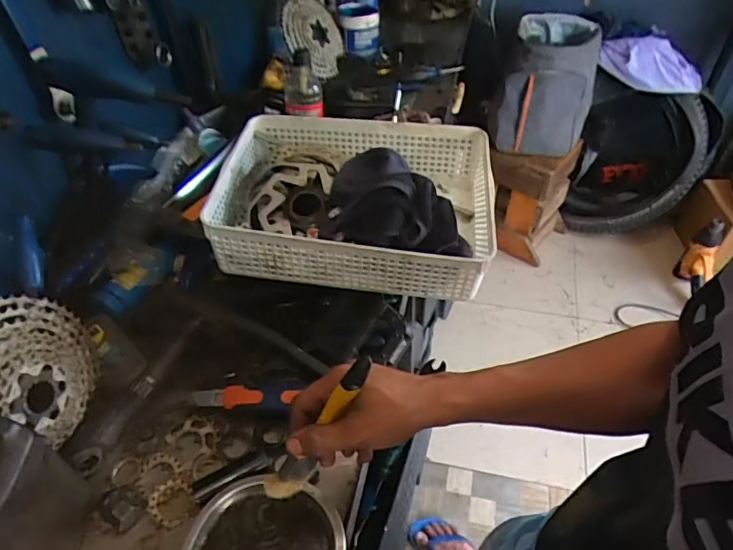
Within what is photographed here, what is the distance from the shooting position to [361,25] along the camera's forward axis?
1.172 m

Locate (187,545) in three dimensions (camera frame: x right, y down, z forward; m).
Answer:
(-0.172, 0.259, 0.495)

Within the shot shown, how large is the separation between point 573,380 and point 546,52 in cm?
143.6

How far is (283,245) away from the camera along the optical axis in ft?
1.855

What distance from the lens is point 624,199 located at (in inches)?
81.41

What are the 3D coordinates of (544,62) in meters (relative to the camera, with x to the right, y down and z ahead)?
(0.524, -0.624, 1.522)

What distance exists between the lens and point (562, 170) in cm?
168.1

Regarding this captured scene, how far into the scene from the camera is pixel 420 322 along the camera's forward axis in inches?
50.68

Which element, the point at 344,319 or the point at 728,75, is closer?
the point at 344,319

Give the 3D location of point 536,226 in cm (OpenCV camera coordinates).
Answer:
(60.3, -17.2, 183.2)

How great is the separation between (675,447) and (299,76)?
2.522 feet

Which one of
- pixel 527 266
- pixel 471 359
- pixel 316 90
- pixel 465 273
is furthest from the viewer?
pixel 527 266

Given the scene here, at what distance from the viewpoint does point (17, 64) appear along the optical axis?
21.46 inches

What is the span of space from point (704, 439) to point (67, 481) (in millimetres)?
520

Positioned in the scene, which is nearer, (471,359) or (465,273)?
(465,273)

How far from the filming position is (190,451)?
1.913ft

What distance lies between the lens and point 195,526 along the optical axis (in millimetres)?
504

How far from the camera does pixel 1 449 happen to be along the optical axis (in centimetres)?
42.3

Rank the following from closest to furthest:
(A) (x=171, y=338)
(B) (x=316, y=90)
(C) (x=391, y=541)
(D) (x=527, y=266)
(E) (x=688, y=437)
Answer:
(E) (x=688, y=437) → (C) (x=391, y=541) → (A) (x=171, y=338) → (B) (x=316, y=90) → (D) (x=527, y=266)

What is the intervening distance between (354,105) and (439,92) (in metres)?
0.237

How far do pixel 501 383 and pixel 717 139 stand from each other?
70.02 inches

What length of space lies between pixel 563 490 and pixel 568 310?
0.621 meters

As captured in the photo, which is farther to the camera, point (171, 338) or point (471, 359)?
point (471, 359)
